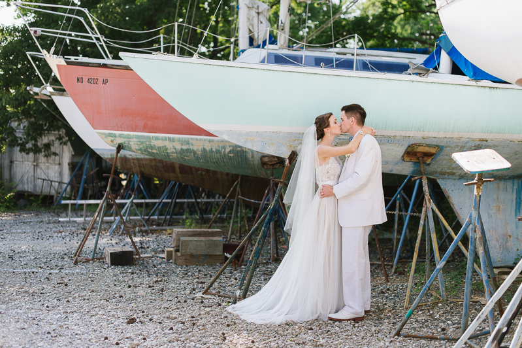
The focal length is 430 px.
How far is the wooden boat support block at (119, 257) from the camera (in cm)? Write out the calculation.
Edges: (105, 256), (133, 256)
Real size ≈ 35.1 cm
Apparent size = 133 − 105 = 28 px
Distance from the camera = focal length × real size ÷ apparent size = 430 × 35.1 ÷ 28 = 539.0 cm
